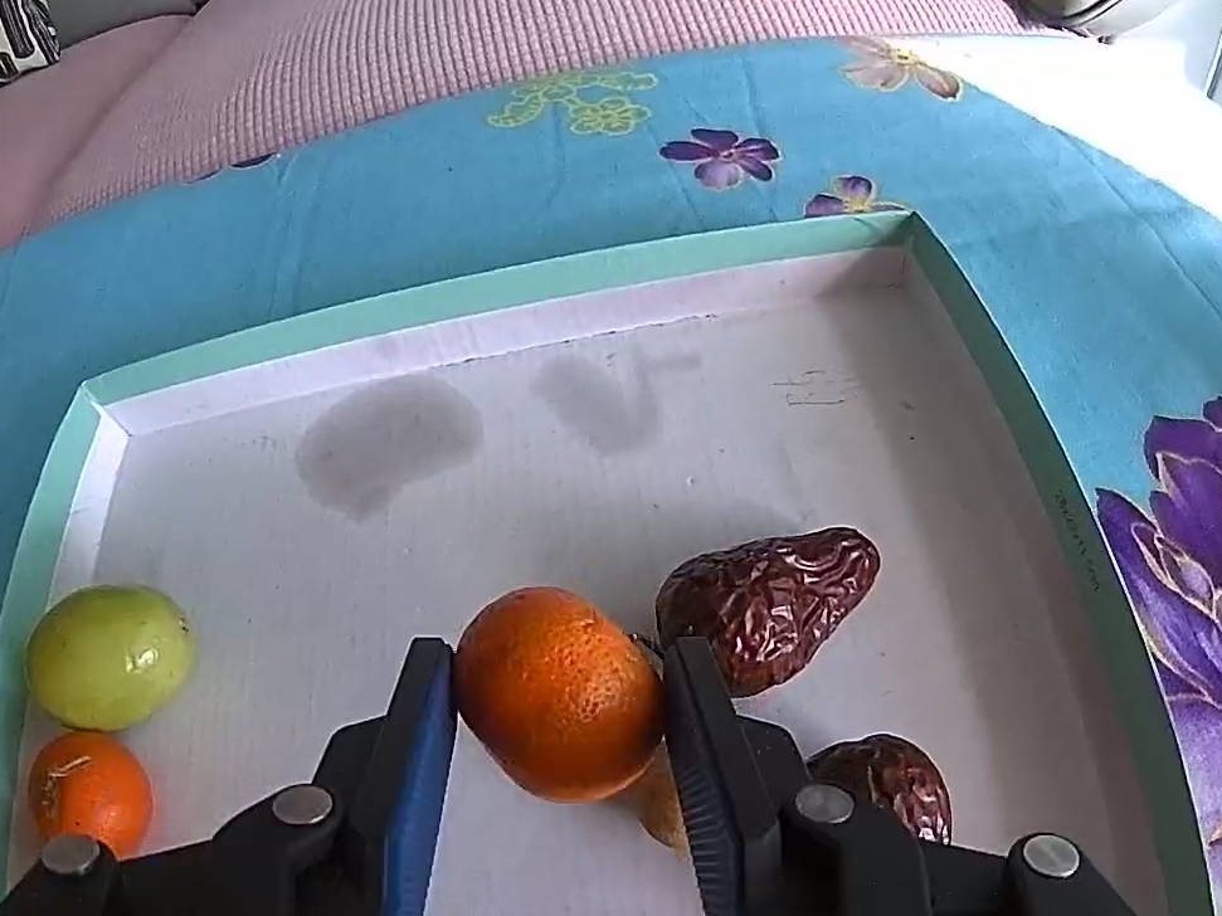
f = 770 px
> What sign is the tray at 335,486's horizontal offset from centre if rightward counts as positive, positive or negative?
negative
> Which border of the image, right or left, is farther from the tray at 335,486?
right
